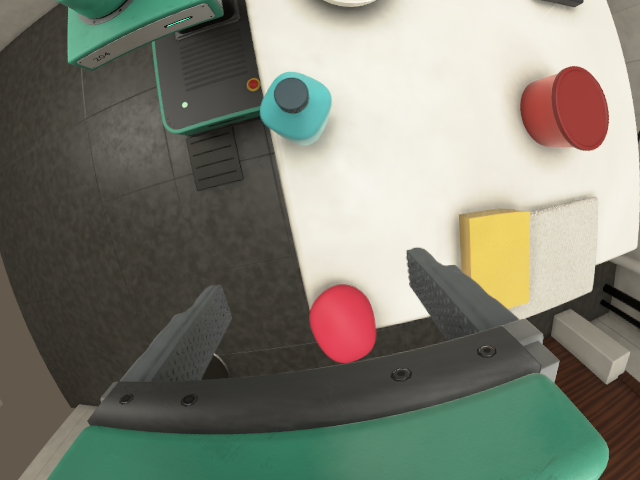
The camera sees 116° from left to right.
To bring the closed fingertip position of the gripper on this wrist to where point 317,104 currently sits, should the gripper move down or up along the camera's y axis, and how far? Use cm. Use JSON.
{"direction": "up", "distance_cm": 14.9}

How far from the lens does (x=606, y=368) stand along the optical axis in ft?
3.257

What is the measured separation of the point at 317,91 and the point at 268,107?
4.7 centimetres

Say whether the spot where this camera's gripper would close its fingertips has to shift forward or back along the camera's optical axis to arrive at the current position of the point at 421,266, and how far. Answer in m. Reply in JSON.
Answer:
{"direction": "back", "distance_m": 0.034}

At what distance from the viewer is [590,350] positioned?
113.0 cm

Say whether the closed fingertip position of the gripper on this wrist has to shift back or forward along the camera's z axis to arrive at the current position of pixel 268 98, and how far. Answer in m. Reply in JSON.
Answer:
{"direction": "forward", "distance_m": 0.084}

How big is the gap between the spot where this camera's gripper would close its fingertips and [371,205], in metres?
0.242

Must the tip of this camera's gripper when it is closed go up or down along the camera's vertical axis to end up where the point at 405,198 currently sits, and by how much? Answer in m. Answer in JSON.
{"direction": "up", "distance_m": 0.082}

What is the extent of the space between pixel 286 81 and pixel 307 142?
104mm

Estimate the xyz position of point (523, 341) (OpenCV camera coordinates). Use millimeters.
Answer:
(58, 29, 73)

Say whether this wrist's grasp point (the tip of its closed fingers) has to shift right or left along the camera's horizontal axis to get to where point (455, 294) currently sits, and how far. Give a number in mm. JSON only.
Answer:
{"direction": "right", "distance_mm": 55}

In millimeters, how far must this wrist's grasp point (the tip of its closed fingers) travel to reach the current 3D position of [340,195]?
235

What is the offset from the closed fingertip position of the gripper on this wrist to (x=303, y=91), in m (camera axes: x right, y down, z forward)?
(-0.010, -0.145, 0.048)

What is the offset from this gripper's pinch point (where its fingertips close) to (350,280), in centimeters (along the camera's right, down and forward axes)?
(4.4, 2.8, 24.5)

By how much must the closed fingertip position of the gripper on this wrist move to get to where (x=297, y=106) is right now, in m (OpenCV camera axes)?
(-0.015, -0.133, 0.051)

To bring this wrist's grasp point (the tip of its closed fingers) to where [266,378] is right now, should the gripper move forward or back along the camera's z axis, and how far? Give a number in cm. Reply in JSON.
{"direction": "back", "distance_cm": 11.3}

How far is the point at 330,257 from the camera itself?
0.421m

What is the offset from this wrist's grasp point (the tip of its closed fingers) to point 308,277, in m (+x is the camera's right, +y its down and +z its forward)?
(-0.013, 0.024, 0.244)

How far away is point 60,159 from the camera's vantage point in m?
1.251

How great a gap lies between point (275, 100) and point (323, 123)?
0.230 ft
